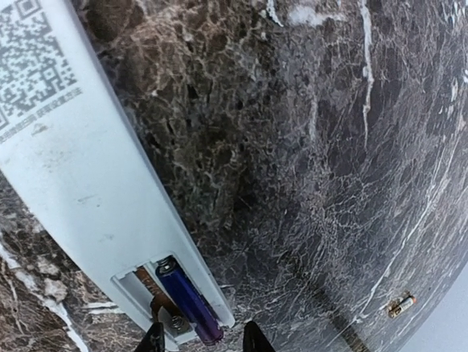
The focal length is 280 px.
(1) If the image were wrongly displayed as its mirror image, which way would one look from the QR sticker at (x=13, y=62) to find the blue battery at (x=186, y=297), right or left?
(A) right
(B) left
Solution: (B)
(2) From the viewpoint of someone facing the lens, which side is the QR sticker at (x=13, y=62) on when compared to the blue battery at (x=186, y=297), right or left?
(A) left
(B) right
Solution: (B)
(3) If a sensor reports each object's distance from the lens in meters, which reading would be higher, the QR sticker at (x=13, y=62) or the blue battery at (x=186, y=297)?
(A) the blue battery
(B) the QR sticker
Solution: (A)
